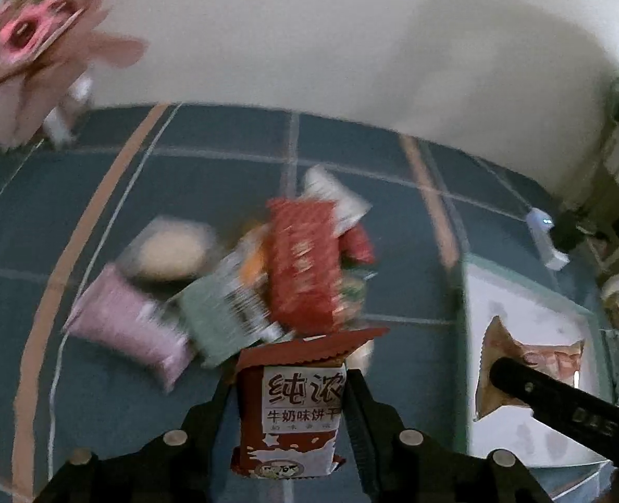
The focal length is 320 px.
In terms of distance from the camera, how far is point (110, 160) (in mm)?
386

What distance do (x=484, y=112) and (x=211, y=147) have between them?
50.5 centimetres

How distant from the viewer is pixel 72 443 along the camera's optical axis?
6.76 inches

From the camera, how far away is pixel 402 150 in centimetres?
52.9

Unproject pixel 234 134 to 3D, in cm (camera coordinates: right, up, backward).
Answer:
(-11.2, 18.4, -46.2)

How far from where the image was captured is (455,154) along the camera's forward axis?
1.900ft

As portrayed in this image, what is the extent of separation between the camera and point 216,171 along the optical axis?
399mm

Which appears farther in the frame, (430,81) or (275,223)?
(430,81)

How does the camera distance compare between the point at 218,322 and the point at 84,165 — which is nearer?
the point at 218,322

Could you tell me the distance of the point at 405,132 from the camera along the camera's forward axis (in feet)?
1.866

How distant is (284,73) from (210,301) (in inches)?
16.88

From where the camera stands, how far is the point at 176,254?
0.861 feet

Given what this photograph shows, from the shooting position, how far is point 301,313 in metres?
0.272

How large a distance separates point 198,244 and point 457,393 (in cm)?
28.7

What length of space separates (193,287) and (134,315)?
0.173 ft

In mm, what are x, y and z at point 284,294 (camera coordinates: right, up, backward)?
(-22, -37, -273)

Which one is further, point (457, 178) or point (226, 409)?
point (457, 178)

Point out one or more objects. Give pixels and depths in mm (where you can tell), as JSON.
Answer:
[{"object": "pink flower bouquet", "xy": [29, 43]}, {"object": "pink packet", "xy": [128, 324], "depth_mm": 213}, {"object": "brown-and-white biscuit packet", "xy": [298, 407], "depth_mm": 101}]
